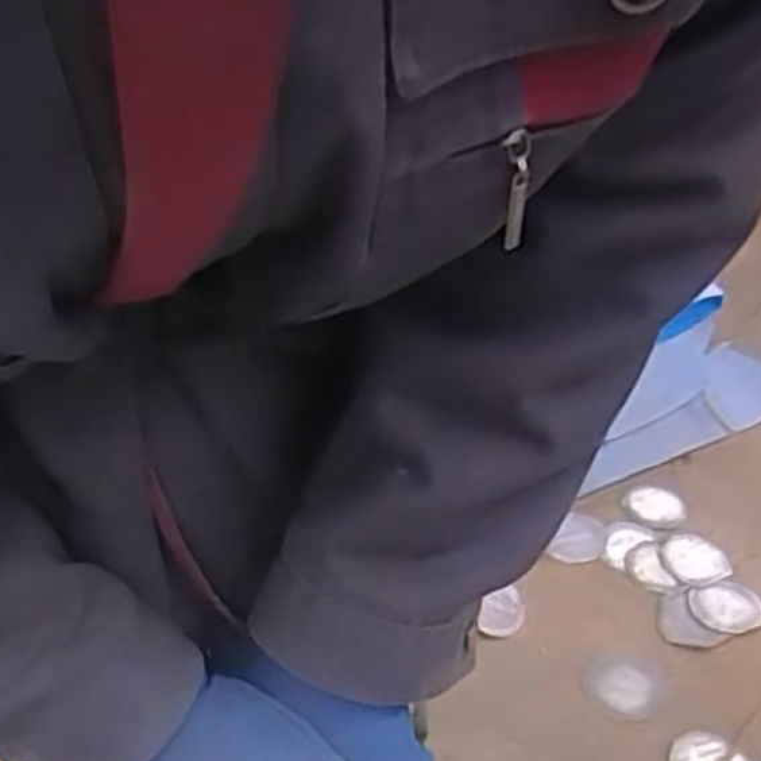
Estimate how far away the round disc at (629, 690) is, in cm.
140.4
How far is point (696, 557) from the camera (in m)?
1.54
